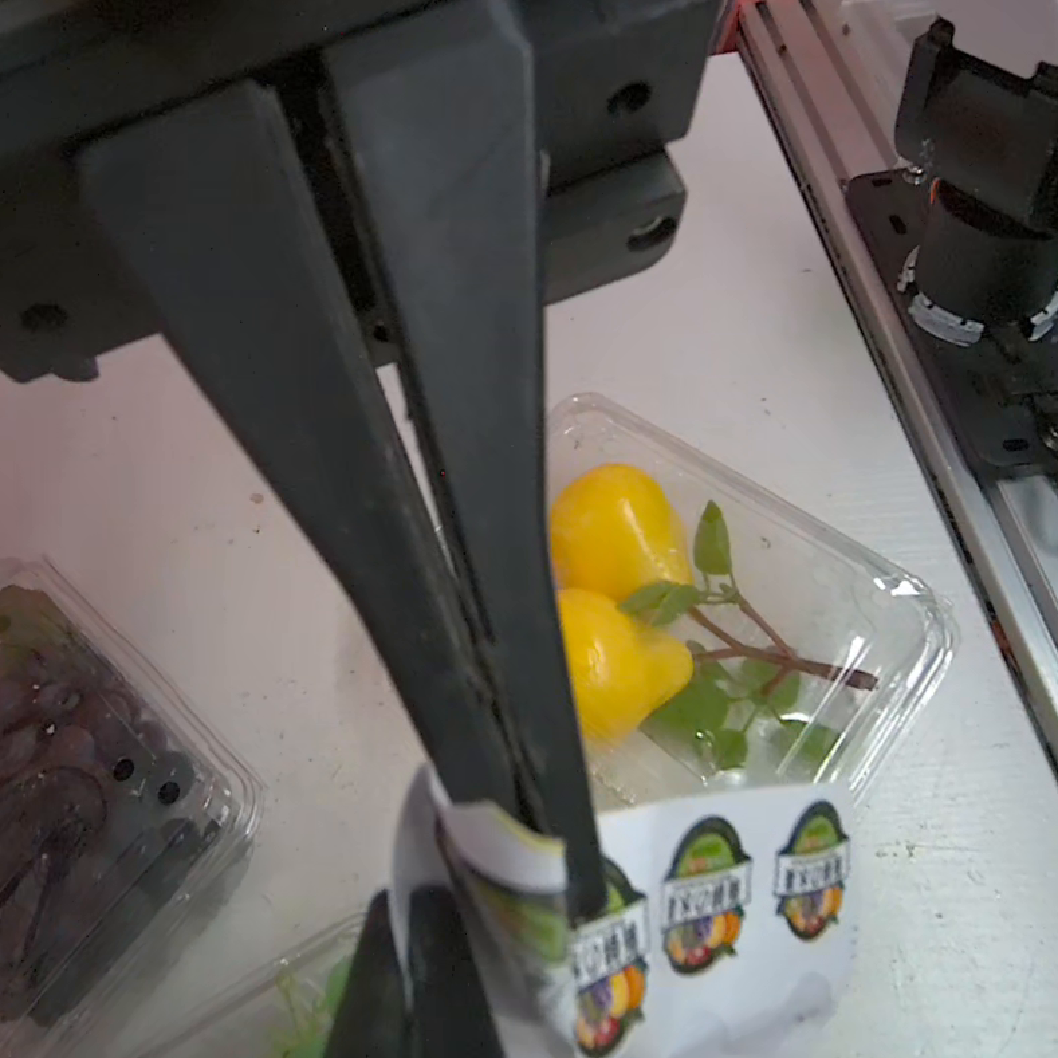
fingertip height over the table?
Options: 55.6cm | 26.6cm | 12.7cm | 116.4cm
26.6cm
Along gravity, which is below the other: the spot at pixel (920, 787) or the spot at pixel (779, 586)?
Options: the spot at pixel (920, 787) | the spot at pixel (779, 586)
the spot at pixel (920, 787)
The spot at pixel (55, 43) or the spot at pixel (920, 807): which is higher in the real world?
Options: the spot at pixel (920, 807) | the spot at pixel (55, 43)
the spot at pixel (55, 43)
